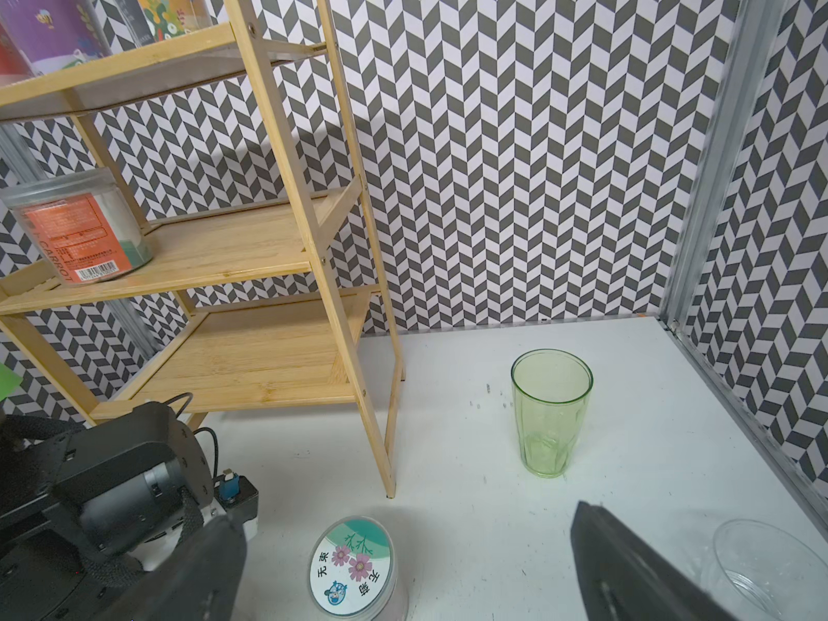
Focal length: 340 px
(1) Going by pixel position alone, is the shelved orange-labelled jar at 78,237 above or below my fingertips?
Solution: Above
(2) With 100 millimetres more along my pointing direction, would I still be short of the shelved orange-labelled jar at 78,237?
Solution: Yes
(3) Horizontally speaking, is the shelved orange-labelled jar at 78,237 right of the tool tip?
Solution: No
